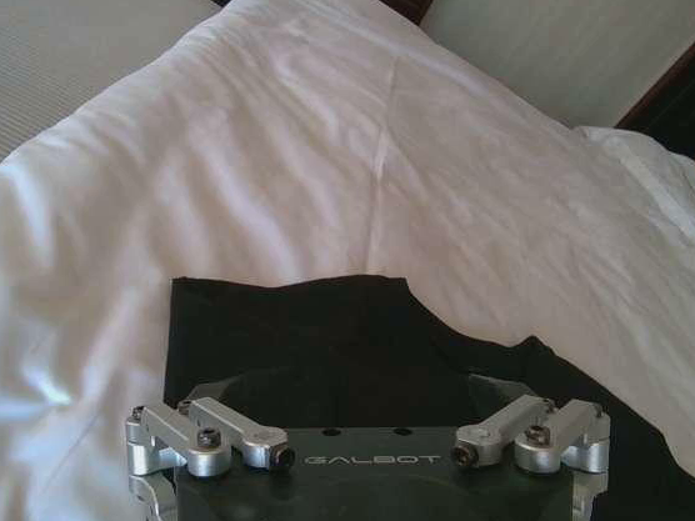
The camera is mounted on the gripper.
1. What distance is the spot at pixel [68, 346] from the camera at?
26.1 centimeters
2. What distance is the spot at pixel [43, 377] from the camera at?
24.3 centimeters
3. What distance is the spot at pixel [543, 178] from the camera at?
90.6 centimeters
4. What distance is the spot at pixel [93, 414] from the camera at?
24.2 centimeters
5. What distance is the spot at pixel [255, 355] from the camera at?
31.5 centimeters
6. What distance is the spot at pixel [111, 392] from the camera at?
25.5 centimeters
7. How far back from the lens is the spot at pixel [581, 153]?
127.8 centimeters
